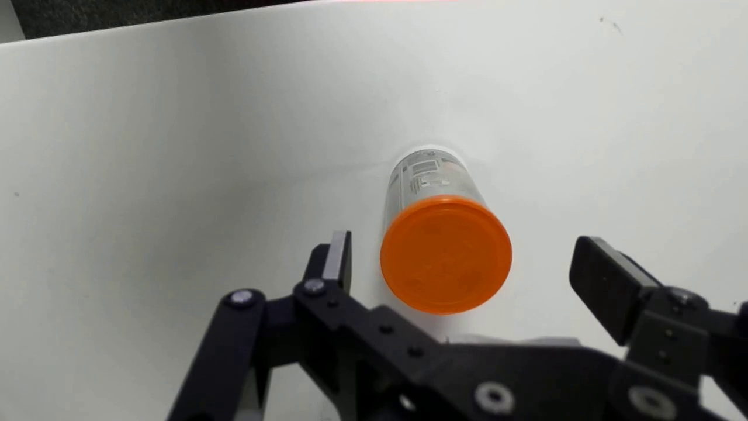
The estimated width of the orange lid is 8 cm.
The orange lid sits 24 cm from the camera.
